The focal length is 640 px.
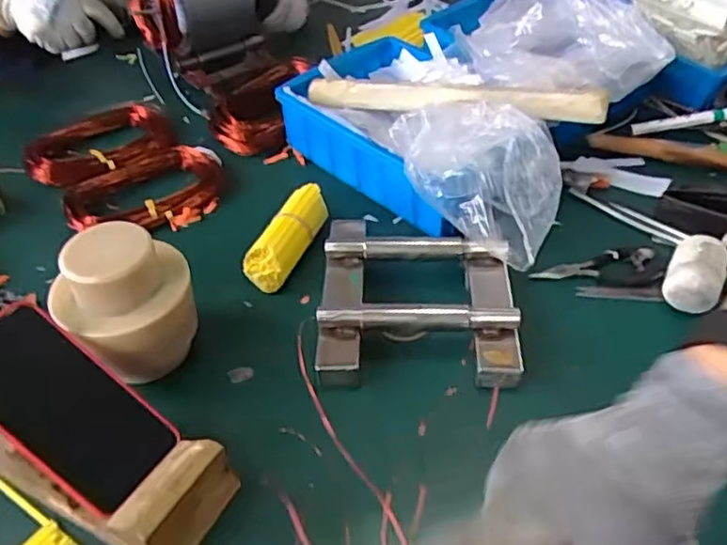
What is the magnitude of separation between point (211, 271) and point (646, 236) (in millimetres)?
447

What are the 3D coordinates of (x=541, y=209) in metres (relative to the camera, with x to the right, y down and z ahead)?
(0.175, -0.063, 0.632)

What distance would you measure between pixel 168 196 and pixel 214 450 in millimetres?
358

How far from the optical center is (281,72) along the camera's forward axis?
84.3 cm

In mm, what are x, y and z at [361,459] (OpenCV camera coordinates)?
(-2, 151, 517)

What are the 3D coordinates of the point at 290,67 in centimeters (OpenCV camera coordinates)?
(-9.7, -27.2, 84.9)

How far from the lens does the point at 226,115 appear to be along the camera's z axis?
2.701ft

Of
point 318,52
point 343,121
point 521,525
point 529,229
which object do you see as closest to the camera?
point 521,525

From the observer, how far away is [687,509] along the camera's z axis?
0.265 meters

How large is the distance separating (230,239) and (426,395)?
283 millimetres

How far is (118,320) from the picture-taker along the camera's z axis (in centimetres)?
49.6

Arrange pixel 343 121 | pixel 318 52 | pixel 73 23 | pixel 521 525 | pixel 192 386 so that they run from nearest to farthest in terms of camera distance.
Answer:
pixel 521 525
pixel 192 386
pixel 343 121
pixel 73 23
pixel 318 52

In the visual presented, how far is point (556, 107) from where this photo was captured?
25.99 inches

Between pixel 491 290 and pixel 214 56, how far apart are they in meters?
0.523

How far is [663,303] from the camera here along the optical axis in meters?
0.593

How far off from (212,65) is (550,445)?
75.9cm

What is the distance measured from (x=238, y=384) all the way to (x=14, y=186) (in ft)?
1.337

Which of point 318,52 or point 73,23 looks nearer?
point 73,23

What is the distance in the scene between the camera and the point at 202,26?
853 mm

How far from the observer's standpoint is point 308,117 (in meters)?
0.716

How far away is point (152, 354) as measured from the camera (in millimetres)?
514

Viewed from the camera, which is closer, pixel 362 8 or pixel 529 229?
pixel 529 229

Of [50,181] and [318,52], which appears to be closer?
[50,181]
